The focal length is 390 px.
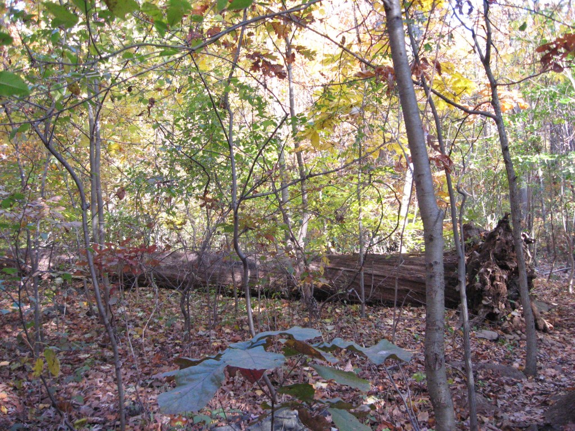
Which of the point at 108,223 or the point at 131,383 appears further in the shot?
the point at 108,223

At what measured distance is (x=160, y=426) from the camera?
3.04 meters

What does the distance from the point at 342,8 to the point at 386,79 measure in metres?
5.57

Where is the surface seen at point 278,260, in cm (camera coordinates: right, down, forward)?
(-10, 52, 444)

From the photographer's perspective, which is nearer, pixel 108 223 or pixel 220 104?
pixel 220 104

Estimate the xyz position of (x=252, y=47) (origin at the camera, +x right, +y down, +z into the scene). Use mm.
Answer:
(-374, -1792, 4129)

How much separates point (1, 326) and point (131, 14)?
4.31 m

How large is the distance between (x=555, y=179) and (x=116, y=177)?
1146 cm

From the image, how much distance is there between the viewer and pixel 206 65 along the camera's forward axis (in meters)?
4.22

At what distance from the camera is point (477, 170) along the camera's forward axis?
37.1ft

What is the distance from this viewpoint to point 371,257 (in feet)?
21.6

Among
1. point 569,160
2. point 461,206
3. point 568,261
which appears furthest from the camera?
point 568,261

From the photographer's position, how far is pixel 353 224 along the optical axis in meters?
6.76

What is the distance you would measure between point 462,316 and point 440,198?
1.82 m

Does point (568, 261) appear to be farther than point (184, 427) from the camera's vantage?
Yes

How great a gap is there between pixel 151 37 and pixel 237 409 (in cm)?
424

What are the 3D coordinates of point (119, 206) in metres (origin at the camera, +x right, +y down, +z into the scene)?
(-3.24, -0.18, 7.48)

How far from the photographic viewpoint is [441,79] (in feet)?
10.7

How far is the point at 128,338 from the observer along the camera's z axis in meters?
3.26

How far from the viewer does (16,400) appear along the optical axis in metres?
3.41

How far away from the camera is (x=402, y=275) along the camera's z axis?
624cm

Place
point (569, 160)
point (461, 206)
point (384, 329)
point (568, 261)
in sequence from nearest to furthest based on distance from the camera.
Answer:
1. point (461, 206)
2. point (384, 329)
3. point (569, 160)
4. point (568, 261)

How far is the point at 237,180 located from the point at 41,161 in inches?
90.1
